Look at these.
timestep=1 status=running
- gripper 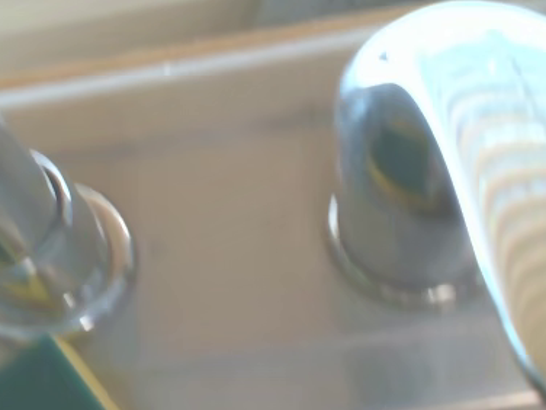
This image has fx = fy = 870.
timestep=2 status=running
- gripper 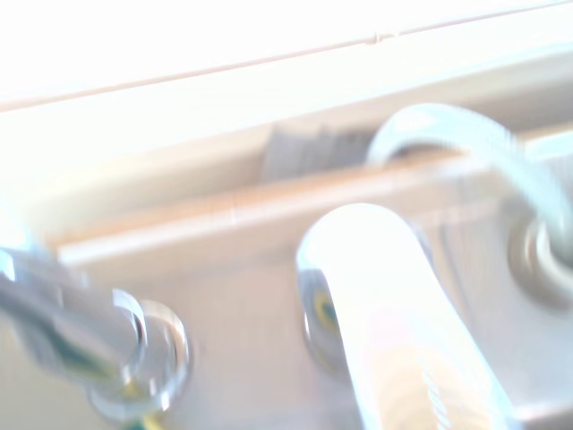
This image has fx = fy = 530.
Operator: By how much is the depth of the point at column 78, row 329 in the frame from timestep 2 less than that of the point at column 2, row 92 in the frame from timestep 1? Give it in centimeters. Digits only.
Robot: 9.0
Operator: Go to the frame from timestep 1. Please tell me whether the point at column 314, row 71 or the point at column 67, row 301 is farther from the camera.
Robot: point at column 314, row 71
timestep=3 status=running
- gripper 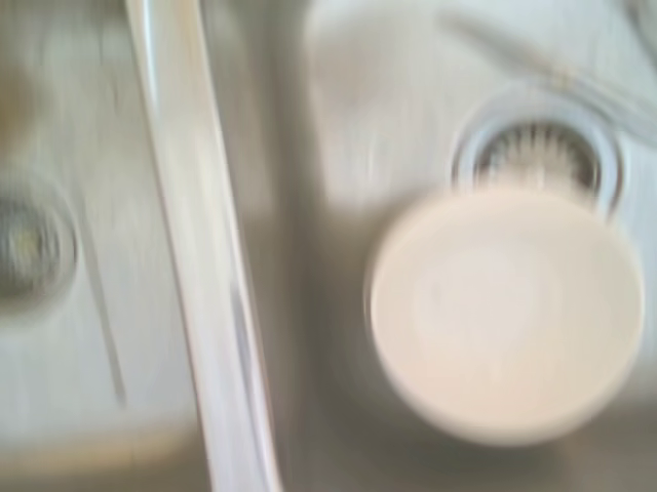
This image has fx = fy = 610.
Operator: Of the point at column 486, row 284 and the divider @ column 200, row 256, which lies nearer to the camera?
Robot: divider @ column 200, row 256
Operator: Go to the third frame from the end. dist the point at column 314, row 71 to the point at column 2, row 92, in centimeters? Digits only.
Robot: 9.2
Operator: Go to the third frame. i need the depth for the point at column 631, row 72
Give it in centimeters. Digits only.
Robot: 45.1
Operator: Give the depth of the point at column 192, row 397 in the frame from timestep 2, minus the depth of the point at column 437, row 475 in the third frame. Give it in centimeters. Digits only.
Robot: -17.3
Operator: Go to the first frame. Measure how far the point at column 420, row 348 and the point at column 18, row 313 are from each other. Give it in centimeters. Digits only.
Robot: 10.3
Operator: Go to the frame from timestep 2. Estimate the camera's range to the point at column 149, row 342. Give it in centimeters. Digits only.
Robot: 21.4
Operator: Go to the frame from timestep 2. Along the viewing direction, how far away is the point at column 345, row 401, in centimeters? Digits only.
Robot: 23.6
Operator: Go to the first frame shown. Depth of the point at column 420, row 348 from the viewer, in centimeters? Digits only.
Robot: 22.5
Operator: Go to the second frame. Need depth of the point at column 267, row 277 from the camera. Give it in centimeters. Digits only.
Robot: 25.6
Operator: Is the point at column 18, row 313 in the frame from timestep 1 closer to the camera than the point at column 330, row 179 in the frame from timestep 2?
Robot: yes
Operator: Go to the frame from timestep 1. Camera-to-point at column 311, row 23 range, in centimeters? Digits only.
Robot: 25.9
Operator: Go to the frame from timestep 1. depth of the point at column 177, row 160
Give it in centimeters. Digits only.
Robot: 24.6
